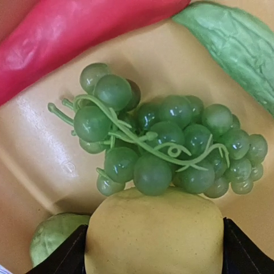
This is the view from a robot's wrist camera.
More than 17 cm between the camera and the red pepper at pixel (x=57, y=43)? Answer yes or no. No.
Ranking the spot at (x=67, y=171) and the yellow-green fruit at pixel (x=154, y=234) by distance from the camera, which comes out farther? The spot at (x=67, y=171).
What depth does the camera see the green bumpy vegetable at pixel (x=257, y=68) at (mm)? Roughly 85 mm.
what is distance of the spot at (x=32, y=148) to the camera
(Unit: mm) Roughly 131 mm.
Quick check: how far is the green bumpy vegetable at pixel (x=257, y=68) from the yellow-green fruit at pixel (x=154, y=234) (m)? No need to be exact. Roughly 0.09 m.
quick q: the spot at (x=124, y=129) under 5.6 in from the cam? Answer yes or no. Yes.
